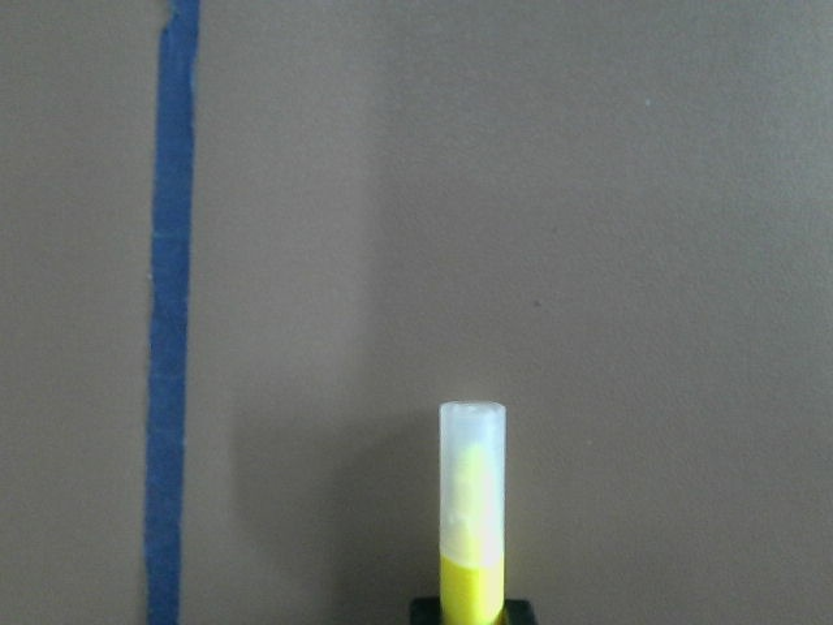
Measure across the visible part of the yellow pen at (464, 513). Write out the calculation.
Actual size ≈ 1.4 cm
Opposite edges: (440, 513), (503, 513)
Apparent size = 503 − 440 = 63 px
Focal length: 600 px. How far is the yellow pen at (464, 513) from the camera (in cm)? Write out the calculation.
Distance from the camera = focal length × actual size ÷ apparent size = 600 × 1.4 ÷ 63 = 13.3 cm
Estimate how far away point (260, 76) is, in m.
0.152
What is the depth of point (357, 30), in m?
0.150
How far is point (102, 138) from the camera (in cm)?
15.3
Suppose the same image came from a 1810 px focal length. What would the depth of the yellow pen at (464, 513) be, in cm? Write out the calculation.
Distance from the camera = focal length × actual size ÷ apparent size = 1810 × 1.4 ÷ 63 = 40.2 cm
